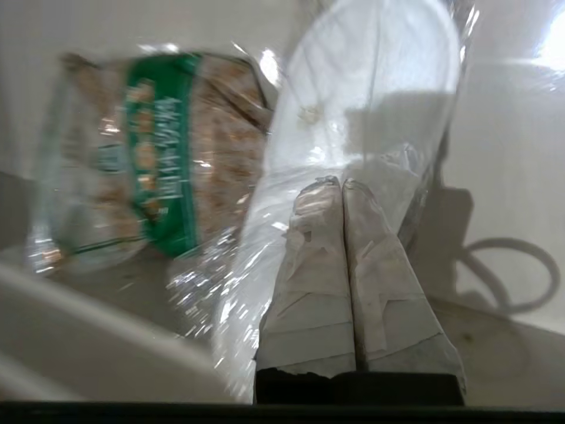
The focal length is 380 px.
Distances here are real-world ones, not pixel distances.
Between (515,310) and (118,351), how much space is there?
280 millimetres

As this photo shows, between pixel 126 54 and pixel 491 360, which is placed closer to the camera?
pixel 491 360

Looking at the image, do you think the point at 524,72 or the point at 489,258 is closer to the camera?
the point at 524,72

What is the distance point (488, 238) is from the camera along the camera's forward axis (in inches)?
10.70

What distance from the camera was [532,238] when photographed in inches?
10.12

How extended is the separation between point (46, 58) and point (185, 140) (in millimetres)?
257

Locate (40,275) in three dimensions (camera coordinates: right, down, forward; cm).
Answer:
(-18.6, 4.9, 30.4)

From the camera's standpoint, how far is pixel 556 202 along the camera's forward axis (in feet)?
0.80

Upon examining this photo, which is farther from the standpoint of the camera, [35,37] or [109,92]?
[35,37]

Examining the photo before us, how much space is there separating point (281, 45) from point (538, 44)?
177mm

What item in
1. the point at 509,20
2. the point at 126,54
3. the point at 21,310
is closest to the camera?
the point at 509,20

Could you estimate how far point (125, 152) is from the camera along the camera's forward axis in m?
0.30

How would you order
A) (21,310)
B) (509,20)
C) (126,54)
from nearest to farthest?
(509,20), (21,310), (126,54)

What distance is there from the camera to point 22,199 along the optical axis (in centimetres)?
46.0

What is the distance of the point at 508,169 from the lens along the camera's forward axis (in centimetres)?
25.4

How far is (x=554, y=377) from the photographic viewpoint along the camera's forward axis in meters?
0.24

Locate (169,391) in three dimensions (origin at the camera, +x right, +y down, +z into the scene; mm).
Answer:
(-63, 100, 214)

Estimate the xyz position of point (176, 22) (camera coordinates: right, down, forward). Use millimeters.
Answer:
(-92, -164, 335)

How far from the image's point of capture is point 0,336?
0.817ft

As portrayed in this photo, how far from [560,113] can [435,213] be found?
10.4 cm

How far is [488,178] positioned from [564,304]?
0.10 m

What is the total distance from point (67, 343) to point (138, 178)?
0.12 metres

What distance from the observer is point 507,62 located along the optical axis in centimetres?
23.7
